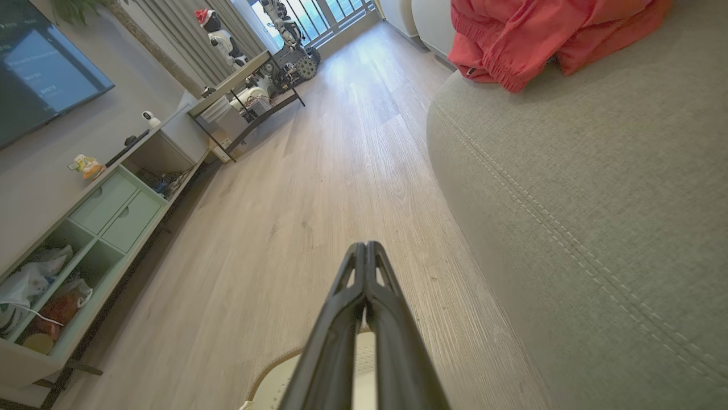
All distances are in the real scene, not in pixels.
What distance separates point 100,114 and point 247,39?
1770 millimetres

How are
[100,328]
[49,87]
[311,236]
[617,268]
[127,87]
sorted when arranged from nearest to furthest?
[617,268] → [311,236] → [100,328] → [49,87] → [127,87]

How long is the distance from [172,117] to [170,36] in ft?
5.31

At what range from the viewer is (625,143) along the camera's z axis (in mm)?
181

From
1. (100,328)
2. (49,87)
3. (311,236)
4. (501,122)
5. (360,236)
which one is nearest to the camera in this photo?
(501,122)

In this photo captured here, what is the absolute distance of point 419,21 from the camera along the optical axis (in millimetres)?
1321

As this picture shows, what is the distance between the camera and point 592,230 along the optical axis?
173mm

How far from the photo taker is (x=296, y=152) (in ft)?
5.40

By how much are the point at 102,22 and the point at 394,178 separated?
10.443 ft

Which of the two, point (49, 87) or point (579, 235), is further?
point (49, 87)

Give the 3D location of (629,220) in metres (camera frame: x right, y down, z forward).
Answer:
(0.155, 0.009, 0.160)

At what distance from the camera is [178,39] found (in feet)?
9.68

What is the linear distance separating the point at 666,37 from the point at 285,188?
1322mm

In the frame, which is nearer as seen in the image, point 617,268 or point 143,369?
point 617,268

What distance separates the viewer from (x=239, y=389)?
2.278 ft

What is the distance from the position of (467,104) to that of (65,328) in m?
1.80

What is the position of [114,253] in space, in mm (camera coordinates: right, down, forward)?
(-1230, 238, 1366)

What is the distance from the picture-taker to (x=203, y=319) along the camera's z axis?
989 millimetres

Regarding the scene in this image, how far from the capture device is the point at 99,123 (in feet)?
6.21

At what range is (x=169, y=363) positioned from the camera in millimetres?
928

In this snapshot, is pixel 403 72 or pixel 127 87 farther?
pixel 127 87

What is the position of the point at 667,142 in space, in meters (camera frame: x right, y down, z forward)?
(0.186, -0.038, 0.165)

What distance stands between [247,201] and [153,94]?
178.5 cm
